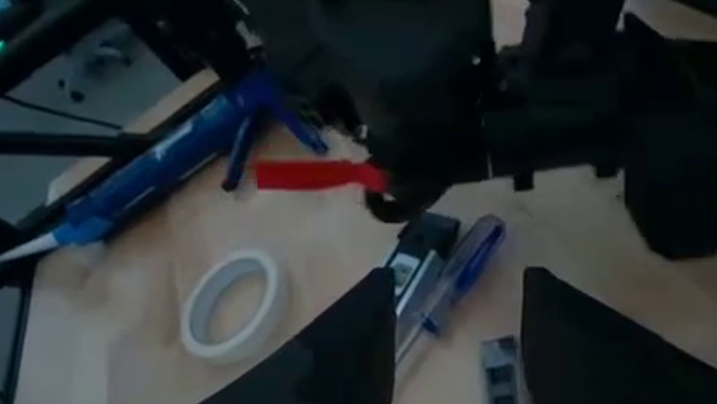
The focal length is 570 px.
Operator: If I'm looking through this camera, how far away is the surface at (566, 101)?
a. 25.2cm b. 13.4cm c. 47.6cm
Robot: a
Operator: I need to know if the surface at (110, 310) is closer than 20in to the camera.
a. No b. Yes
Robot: a
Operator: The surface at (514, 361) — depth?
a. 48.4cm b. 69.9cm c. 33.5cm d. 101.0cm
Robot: c
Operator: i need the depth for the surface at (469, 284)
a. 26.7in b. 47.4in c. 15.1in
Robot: c
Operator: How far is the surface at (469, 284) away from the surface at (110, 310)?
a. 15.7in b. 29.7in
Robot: a
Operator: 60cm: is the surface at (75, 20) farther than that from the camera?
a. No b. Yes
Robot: b
